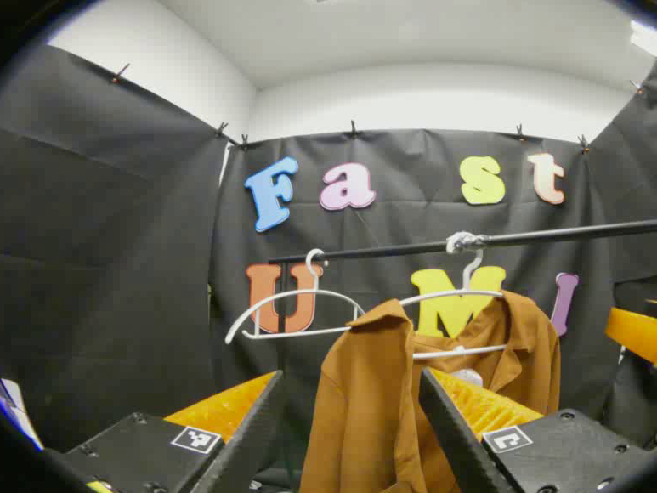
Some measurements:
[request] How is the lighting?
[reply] Bright and clear indoor lighting.
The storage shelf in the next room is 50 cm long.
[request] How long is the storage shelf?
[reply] 50 cm.
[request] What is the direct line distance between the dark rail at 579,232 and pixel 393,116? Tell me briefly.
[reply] Somewhere around 75 inches.
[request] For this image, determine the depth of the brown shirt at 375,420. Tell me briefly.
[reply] Looks like 10 inches.
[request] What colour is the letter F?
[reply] The letter F is blue.
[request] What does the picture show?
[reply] A gripper's view of a garment and white hangers on a dark rail, with colourful letters on a black backdrop behind.
